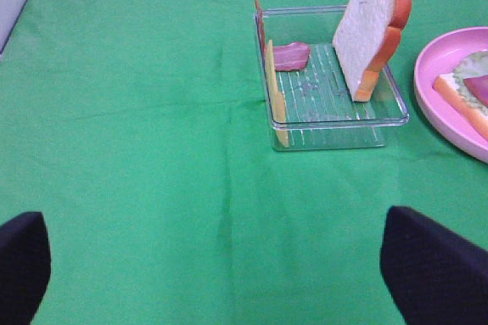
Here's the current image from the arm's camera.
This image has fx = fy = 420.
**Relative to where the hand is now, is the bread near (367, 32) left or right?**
Right.

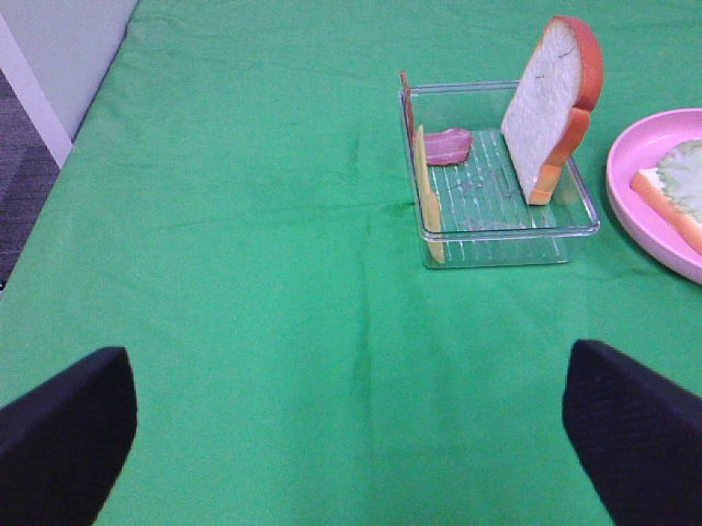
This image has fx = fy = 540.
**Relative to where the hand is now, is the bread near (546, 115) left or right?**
Right.

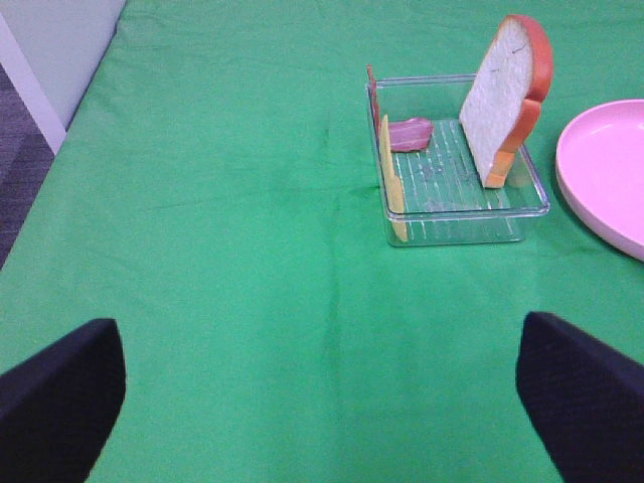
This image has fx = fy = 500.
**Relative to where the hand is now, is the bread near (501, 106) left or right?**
Right.

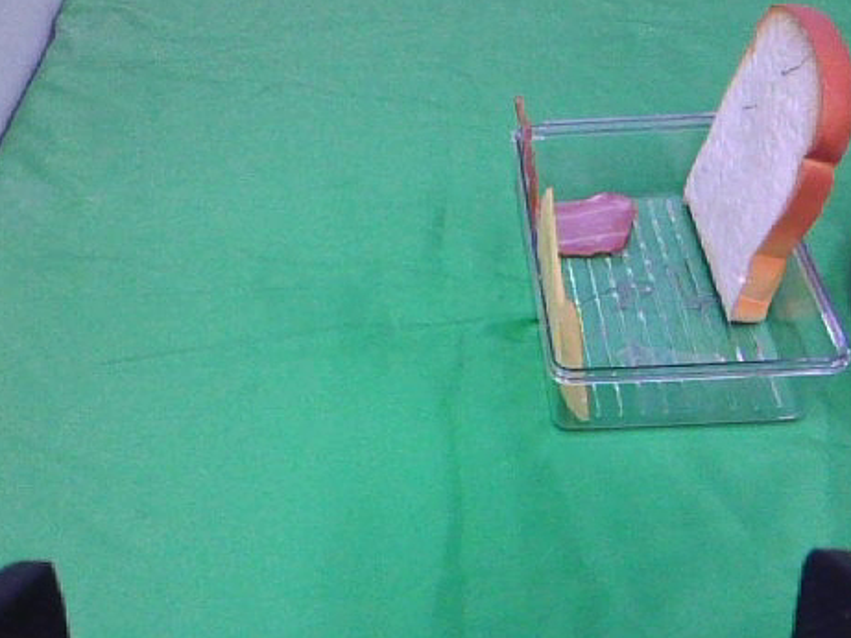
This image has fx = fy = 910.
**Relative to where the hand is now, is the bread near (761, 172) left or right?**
Right.

